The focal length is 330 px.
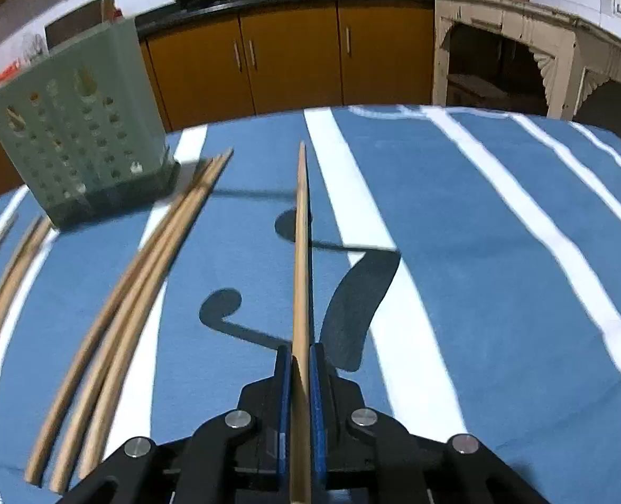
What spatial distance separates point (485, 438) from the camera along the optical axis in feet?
0.334

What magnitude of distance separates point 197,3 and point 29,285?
1.458 m

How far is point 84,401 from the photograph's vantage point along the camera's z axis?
117 mm

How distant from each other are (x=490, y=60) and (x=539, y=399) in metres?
1.557

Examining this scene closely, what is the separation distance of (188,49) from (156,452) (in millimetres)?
1384

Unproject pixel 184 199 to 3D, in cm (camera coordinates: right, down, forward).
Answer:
(-9.3, -4.0, 22.8)

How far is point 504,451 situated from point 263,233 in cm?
17.3

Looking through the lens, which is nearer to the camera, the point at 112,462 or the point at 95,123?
the point at 112,462

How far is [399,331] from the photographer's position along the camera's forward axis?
14.3cm

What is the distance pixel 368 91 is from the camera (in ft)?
4.220

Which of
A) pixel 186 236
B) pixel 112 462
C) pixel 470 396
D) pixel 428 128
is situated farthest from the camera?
pixel 428 128

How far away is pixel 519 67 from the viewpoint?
1089 millimetres

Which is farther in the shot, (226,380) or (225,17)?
(225,17)

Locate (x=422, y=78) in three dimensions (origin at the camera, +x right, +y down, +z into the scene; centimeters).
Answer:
(49.5, -77.4, 124.3)

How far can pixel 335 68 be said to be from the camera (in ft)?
3.932

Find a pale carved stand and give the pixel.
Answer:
[560, 56]

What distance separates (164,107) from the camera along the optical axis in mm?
1208

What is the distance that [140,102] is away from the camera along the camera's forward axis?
0.191 m
